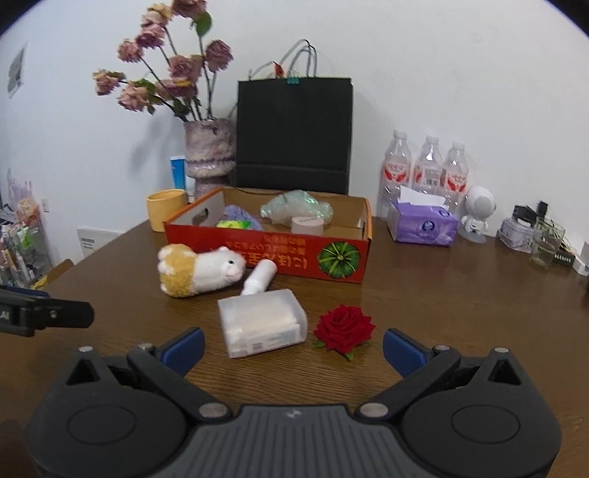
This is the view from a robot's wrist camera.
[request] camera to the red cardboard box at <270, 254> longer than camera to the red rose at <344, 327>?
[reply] yes
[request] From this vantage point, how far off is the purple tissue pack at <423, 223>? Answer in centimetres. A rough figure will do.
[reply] About 50 centimetres from the camera.
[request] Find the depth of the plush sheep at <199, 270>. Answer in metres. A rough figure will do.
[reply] 0.34 metres from the camera.
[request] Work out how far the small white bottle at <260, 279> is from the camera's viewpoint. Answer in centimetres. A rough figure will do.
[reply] Maybe 36 centimetres.
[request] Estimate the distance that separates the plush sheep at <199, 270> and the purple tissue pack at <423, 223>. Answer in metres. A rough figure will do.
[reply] Straight line: 0.42 metres.
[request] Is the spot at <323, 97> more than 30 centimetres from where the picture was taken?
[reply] yes
